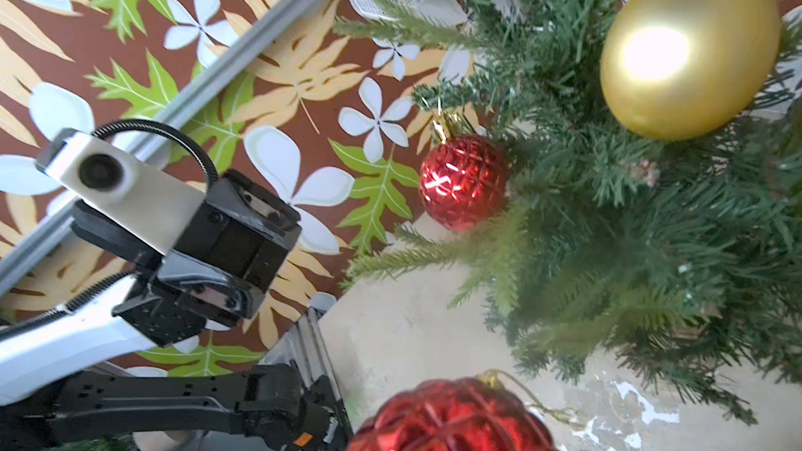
Which side edge, right or left, could the gold ball reach with the shorter sideways trip? right
To focus on the gold ball instead of the red bauble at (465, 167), should a photographer set the lens nearer or farther? nearer
Hit the gold ball from its left side, as seen in the image: would it move toward the picture's middle? no
